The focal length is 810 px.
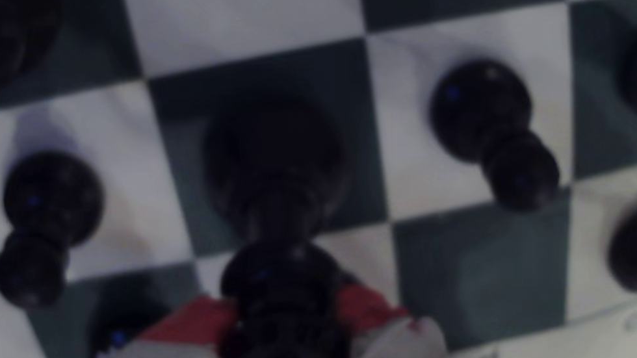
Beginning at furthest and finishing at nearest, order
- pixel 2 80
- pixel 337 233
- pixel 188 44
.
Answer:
pixel 337 233 > pixel 188 44 > pixel 2 80

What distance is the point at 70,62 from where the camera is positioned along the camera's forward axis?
5.01 inches

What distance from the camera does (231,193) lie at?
12.7 cm

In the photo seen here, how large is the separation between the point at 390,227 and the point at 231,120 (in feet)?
0.124

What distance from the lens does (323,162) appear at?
0.130 meters

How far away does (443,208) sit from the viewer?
0.491 ft

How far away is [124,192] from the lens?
0.460 ft

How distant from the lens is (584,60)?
138 millimetres

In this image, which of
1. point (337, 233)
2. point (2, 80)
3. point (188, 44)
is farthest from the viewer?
point (337, 233)

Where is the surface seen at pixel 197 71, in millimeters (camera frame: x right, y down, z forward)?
(-20, -18, 131)

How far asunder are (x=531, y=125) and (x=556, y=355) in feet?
0.201

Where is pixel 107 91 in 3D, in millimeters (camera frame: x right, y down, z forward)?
(-35, -15, 131)

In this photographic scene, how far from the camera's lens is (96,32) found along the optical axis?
125mm

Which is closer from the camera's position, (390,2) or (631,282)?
(390,2)

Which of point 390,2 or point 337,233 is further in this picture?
point 337,233

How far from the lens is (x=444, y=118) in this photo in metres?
0.135

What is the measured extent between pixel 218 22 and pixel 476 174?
0.055 meters

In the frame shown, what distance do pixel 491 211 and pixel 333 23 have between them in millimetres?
49

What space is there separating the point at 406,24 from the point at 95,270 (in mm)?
73

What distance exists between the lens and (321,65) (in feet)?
0.437

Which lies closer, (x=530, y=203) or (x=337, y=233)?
(x=530, y=203)

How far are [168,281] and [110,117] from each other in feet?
0.116

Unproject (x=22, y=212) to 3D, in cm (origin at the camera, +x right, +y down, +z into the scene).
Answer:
(-5.0, 0.6, 13.0)
